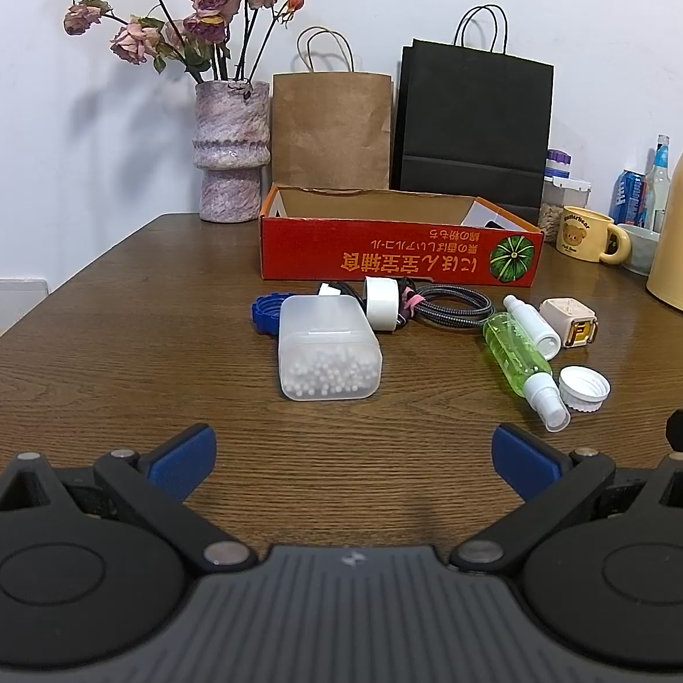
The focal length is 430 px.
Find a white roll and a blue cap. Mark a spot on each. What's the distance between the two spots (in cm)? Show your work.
White roll: pixel (381, 292), depth: about 35.8 cm
Blue cap: pixel (265, 311), depth: about 35.7 cm
Gap across the image: about 9.8 cm
Depth gap = 35.8 - 35.7 = 0.1 cm
Straight-line distance = sqrt(gap across the image^2 + depth gap^2) = sqrt(9.8^2 + 0.1^2) = 9.8 cm
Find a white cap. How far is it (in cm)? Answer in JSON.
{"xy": [539, 389], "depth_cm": 26.8}
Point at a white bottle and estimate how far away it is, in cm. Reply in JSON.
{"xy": [546, 339], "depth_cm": 33.8}
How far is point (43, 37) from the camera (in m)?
0.60
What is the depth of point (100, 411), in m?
0.25
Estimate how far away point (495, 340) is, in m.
0.34
